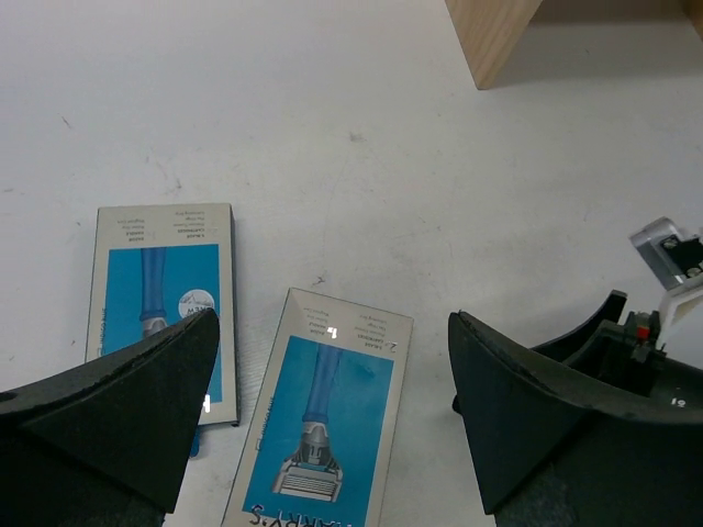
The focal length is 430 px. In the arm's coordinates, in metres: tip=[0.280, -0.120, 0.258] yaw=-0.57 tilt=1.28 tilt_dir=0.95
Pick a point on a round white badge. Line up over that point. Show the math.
Round white badge: pixel (196, 301)
Where the gripper would land: (304, 389)
Error right in the image ~ -0.092 m
Error up in the image ~ 0.067 m
Image right, in the arm's axes = (cos(yaw), sin(yaw)) = (cos(-0.57), sin(-0.57)) = (0.842, -0.540)
Image up, in the arm's axes = (-sin(yaw), cos(yaw)) = (0.540, 0.842)
Move = error right * image right + error up * image up = -0.092 * (0.842, -0.540) + 0.067 * (0.540, 0.842) = (-0.041, 0.106) m
Target = tip + move = (0.280, -0.120) + (-0.041, 0.106) = (0.239, -0.014) m
Distance to move = sqrt((-0.041)**2 + 0.106**2) = 0.114 m
Lined up before moving (within 0.02 m)? 0.114 >= 0.02, so no
